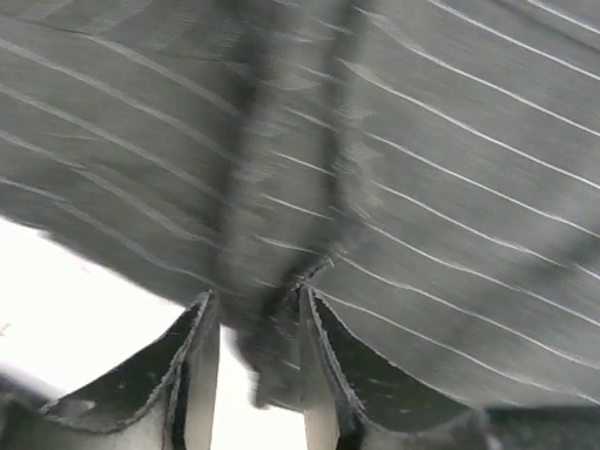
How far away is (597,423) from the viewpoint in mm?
34

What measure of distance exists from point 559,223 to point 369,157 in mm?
65

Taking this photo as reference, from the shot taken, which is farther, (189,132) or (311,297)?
(189,132)

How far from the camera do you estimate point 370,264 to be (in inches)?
6.89

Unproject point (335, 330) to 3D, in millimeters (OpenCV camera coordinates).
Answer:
(7, 22, 113)

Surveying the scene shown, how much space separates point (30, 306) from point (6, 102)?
0.066m

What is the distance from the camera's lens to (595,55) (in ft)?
0.552

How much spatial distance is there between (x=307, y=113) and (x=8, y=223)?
100 millimetres

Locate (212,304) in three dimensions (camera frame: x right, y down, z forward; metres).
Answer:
(-0.022, 0.020, 0.132)

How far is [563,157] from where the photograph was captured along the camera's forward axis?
17.2 cm

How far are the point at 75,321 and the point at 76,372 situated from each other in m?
0.019

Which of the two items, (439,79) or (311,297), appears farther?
(439,79)

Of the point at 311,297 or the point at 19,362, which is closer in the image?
the point at 311,297

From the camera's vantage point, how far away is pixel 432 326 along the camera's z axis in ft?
0.591

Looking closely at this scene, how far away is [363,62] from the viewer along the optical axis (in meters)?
0.159

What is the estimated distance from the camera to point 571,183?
0.567ft

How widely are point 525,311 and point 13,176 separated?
172 millimetres

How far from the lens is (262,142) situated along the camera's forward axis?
6.41 inches

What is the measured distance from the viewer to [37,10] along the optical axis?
0.502 ft

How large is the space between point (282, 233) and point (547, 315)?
0.094 meters

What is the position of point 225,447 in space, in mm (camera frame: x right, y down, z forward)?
(-27, 79, 189)
